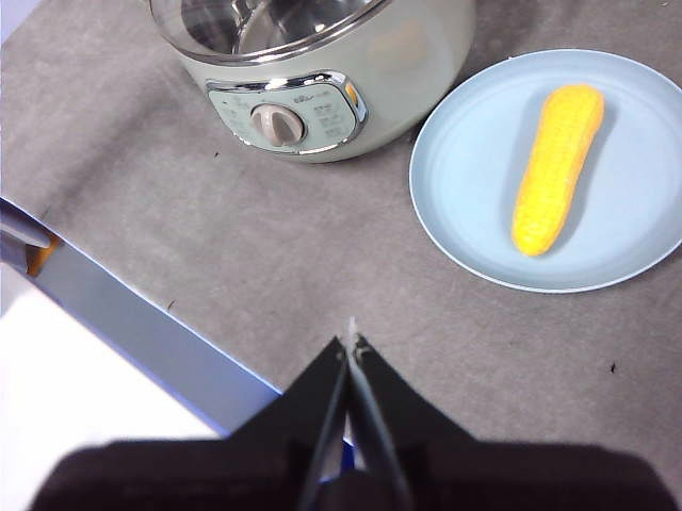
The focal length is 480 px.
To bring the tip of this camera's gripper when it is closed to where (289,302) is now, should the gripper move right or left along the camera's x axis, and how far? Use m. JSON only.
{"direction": "left", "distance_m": 0.049}

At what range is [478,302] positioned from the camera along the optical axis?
13.55 inches

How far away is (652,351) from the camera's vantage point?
299 millimetres

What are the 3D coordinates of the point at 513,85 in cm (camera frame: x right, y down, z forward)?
(13.4, -13.8, 39.5)

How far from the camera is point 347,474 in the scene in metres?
0.07

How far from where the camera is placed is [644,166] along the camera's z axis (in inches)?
13.51

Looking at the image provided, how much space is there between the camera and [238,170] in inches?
18.38

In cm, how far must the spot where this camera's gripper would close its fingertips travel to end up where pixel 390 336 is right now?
22.5

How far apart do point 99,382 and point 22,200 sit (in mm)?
258

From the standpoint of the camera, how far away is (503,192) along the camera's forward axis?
36.8 centimetres

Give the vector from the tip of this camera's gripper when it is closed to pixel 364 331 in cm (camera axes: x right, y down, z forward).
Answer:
(1.2, 3.3, 22.8)

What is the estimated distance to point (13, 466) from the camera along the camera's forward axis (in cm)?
41.9

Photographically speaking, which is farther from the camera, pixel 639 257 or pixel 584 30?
pixel 584 30

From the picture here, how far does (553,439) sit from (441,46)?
0.28 meters

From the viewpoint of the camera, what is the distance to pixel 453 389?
0.33 meters

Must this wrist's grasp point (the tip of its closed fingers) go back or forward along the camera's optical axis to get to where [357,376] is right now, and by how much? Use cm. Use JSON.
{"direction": "back", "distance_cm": 2.9}

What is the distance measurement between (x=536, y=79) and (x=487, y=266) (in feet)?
0.55

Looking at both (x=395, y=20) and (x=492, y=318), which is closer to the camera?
(x=395, y=20)

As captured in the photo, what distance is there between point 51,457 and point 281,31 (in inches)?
17.08

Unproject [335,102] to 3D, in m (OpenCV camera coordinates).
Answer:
(-0.010, -0.106, 0.337)

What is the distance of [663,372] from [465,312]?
0.12 meters

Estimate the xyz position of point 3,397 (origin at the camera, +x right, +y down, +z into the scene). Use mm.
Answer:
(-326, 136, 452)

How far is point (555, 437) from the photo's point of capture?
0.30 meters

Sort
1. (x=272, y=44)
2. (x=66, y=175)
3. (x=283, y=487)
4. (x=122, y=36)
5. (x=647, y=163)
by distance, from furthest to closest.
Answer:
(x=122, y=36) → (x=66, y=175) → (x=272, y=44) → (x=647, y=163) → (x=283, y=487)

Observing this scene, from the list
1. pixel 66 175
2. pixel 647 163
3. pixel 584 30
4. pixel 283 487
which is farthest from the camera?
pixel 66 175

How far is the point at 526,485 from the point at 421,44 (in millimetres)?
340

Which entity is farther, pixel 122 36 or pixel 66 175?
pixel 122 36
